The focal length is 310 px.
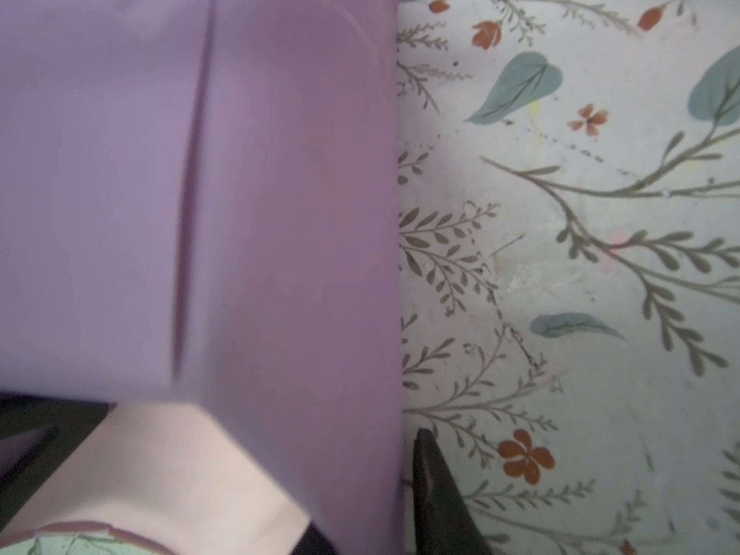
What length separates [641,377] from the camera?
0.273 ft

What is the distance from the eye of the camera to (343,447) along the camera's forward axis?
100 mm

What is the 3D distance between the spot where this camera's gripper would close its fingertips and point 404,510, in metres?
0.021

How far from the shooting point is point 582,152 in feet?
0.314

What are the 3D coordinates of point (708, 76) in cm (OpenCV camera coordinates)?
(10.5, -5.9, 8.7)

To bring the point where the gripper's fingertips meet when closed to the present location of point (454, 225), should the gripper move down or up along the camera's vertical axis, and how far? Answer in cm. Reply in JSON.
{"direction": "up", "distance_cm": 6.5}

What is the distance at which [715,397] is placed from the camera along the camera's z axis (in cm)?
7.7

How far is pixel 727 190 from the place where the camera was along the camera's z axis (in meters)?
0.082

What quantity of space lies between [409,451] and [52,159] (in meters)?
0.110

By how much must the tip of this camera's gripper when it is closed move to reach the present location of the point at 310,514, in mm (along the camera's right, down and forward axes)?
(-24, 20, 4)

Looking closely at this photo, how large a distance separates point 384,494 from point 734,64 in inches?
6.39

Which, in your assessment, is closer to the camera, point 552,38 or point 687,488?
point 687,488

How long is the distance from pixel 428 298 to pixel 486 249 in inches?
0.99

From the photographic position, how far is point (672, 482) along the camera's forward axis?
7.8cm

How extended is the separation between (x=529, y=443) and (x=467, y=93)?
0.372ft

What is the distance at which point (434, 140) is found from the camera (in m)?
0.113

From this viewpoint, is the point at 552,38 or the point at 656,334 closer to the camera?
the point at 656,334

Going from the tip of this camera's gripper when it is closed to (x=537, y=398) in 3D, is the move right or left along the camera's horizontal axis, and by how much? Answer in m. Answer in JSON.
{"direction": "right", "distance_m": 0.045}

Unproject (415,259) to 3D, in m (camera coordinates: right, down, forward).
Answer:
(0.017, -0.006, 0.110)

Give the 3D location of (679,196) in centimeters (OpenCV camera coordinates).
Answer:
(9.3, -2.3, 8.6)

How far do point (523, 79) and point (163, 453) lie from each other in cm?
18.3

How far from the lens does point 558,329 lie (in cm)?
9.2

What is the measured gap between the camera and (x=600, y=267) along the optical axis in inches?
3.55

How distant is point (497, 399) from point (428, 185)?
0.235ft
